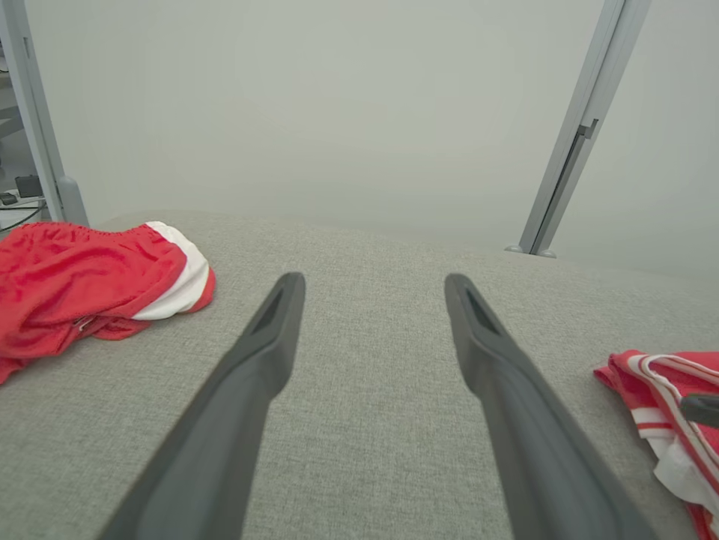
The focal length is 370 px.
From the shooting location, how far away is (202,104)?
0.679 m

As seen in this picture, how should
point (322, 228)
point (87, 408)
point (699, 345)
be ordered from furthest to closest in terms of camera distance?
point (322, 228) → point (699, 345) → point (87, 408)

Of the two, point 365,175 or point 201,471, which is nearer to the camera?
point 201,471

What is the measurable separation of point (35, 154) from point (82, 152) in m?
0.126

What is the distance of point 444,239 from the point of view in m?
0.744

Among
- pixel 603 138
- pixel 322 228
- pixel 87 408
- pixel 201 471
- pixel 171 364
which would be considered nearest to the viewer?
pixel 201 471

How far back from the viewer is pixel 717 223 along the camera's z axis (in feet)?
2.108

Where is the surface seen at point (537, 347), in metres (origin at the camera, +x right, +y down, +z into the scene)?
(0.140, 0.061, 0.280)

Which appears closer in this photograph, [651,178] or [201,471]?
[201,471]

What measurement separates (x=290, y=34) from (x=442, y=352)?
585 mm

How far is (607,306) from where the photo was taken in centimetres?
34.3

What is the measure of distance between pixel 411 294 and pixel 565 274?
19.8 centimetres

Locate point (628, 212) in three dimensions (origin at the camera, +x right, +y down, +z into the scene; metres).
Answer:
(0.519, -0.111, 0.663)

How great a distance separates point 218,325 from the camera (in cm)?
27.8

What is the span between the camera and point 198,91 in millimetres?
668

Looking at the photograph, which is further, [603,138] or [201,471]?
[603,138]

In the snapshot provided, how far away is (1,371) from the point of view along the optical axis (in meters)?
0.227

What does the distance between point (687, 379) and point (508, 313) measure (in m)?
0.133

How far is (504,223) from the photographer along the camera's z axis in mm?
712

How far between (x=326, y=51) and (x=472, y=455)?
62.6 centimetres

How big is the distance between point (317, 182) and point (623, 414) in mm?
620

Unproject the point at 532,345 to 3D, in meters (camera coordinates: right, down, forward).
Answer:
(0.137, 0.060, 0.282)

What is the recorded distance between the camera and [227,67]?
63.8 cm
